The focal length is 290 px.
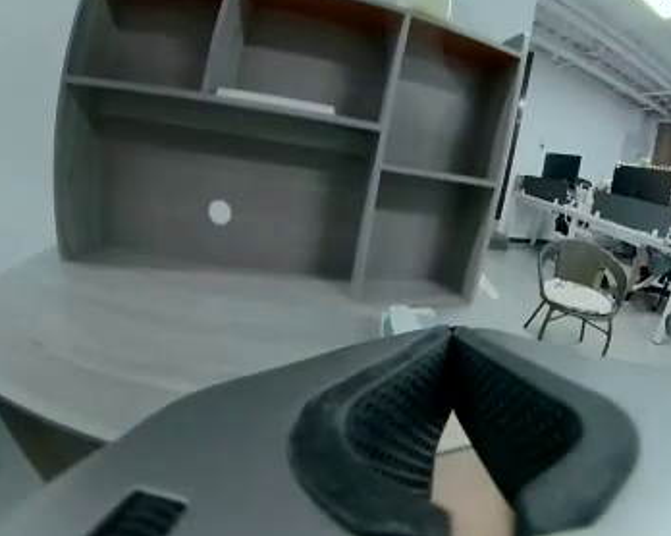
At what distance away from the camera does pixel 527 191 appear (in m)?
2.83

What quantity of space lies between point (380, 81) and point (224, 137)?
337 mm

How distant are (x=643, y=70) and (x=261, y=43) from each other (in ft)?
13.52

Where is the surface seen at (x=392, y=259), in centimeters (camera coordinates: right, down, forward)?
(12.9, -1.8, 67.7)

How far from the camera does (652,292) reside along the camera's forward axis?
73.57 inches

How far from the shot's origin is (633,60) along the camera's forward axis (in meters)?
1.47

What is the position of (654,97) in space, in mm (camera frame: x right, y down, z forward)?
(4422, -2246, 1959)

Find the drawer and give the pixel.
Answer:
[469,506]

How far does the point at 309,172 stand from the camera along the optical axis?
0.60m

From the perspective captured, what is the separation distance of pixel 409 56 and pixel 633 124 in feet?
16.45

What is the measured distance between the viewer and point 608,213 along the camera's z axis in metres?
1.69

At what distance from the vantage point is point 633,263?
169.7 cm

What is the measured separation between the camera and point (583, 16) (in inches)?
51.79

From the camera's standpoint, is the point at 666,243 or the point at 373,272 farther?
the point at 666,243

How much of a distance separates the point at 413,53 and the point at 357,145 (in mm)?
234

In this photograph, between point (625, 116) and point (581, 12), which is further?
point (625, 116)

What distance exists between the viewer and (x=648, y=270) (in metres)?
1.60

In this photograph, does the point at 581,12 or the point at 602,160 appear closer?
the point at 581,12
